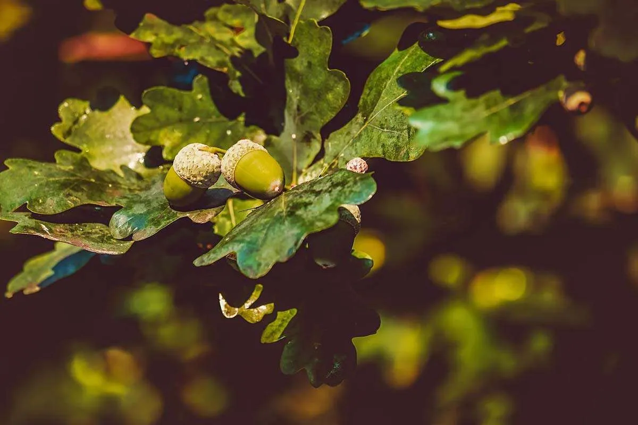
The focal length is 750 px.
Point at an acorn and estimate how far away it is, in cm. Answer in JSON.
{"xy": [191, 175], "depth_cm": 27.7}
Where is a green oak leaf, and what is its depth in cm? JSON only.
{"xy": [290, 221], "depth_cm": 24.7}
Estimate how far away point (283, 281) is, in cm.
29.5
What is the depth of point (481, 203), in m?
0.374
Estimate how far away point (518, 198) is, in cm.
37.1
